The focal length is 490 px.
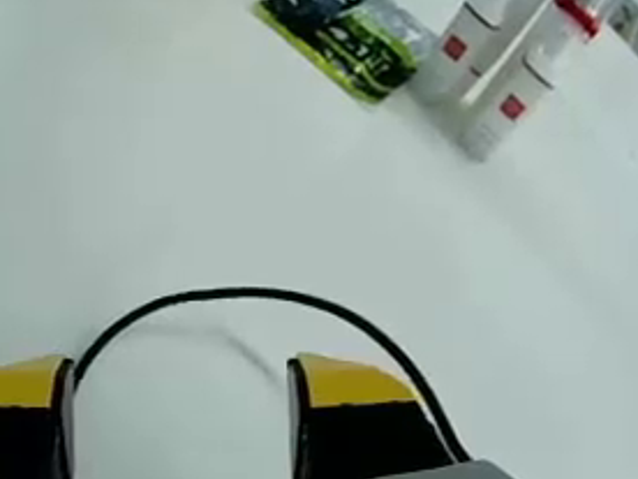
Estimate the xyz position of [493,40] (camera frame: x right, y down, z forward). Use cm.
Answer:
(12.8, -12.7, 30.6)

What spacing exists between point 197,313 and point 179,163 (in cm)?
8.2

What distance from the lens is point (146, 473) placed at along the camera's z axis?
0.557 ft

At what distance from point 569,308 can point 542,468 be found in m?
0.125

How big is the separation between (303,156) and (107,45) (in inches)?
5.46

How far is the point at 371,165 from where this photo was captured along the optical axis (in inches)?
12.13

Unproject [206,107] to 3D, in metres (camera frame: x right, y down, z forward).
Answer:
(-0.064, -0.076, 0.271)

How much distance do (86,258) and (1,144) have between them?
0.248ft

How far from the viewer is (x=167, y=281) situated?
8.32 inches

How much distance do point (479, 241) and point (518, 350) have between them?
0.078 meters

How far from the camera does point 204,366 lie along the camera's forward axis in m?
0.202

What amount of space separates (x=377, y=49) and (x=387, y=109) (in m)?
0.065

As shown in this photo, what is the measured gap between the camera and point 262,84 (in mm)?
302

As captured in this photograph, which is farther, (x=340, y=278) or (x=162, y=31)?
(x=162, y=31)

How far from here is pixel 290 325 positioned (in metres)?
0.230

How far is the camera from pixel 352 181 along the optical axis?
29.4cm

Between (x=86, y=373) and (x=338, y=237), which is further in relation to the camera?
(x=338, y=237)

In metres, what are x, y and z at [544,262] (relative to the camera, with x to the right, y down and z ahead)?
(0.173, 0.024, 0.346)

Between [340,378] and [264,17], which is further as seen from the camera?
[264,17]

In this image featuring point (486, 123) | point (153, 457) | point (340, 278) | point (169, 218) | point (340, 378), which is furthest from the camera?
point (486, 123)

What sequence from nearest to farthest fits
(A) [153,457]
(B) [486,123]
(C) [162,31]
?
(A) [153,457] < (C) [162,31] < (B) [486,123]

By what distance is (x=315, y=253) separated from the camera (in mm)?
256

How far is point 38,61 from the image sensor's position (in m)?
0.231
